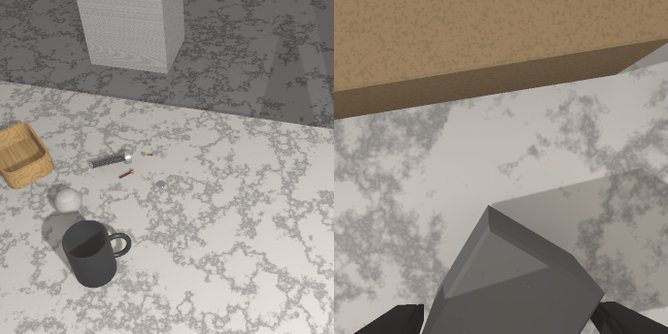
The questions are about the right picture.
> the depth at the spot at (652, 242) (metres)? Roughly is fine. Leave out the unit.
0.14
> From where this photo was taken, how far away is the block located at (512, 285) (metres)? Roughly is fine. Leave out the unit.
0.10
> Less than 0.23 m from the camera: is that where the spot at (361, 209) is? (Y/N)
Y
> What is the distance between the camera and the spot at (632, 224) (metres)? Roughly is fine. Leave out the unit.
0.14
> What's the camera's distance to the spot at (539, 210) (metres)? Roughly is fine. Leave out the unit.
0.14
